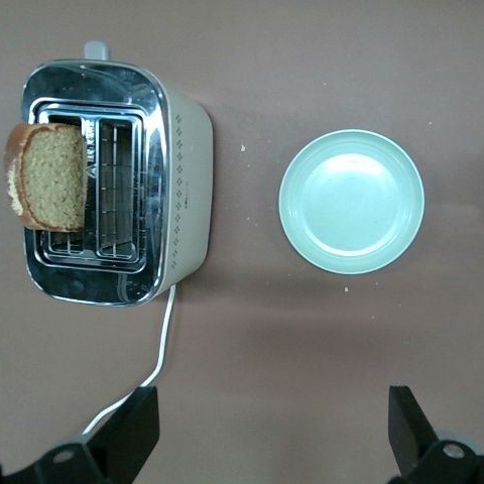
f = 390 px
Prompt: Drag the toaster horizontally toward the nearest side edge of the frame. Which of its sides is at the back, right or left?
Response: right

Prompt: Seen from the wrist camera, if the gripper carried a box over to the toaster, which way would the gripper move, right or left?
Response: left

